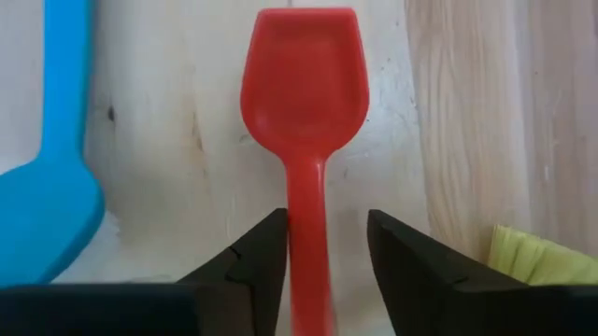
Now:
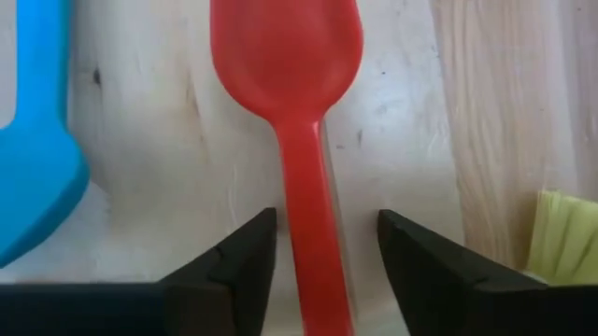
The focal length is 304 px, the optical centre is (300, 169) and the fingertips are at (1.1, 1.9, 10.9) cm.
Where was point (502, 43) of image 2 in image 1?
[471, 96]
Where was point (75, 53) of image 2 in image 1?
[92, 94]
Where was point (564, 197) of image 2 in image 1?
[514, 233]
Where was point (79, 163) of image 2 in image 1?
[97, 193]
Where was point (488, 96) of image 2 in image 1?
[457, 143]
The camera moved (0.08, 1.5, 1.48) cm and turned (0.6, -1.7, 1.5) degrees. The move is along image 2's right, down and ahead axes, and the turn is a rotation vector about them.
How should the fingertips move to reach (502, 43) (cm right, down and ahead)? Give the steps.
Match in image 1: (471, 96)
Lens distortion: small
Corrected for the turn = (471, 96) rotated by (-0.6, 1.7, -1.5) degrees = (481, 93)
Parallax in y = 93 - 43 = 50 px
Pixels from centre = 93 - 169 = -76 px
Depth = (focal length × move down - pixels from centre × move ahead) / parallax = (304 × 1.5 - (-76) × 1.48) / 50 = (456 - (-112.48)) / 50 = 568.48 / 50 = 11.4 cm
Right of the camera = (x - centre x) × depth / focal length = (502 - 300) × 11.4 / 304 = 7.6 cm
Down from the camera = (y - centre y) × depth / focal length = (43 - 169) × 11.4 / 304 = -4.7 cm
From the fingertips = (right, down, depth) - fingertips = (7.6, -4.7, 11.4) - (1.1, 1.9, 10.9) = (6.5, -6.6, 0.5) cm
Between the fingers? no
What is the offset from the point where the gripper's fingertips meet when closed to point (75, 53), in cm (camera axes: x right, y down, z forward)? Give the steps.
Match in image 1: (92, 94)
Lens distortion: small
Corrected for the turn = (92, 94) rotated by (-0.6, 1.7, -1.5) degrees = (104, 104)
Parallax in y = 104 - 53 = 51 px
Pixels from centre = 104 - 169 = -65 px
Depth = (focal length × move down - pixels from centre × move ahead) / parallax = (304 × 1.5 - (-65) × 1.48) / 51 = (456 - (-96.2)) / 51 = 552.2 / 51 = 10.8 cm
Right of the camera = (x - centre x) × depth / focal length = (75 - 300) × 10.8 / 304 = -8.0 cm
Down from the camera = (y - centre y) × depth / focal length = (53 - 169) × 10.8 / 304 = -4.1 cm
From the fingertips = (right, down, depth) - fingertips = (-8.0, -4.1, 10.8) - (1.1, 1.9, 10.9) = (-9.1, -6.0, -0.1) cm
Between the fingers? no
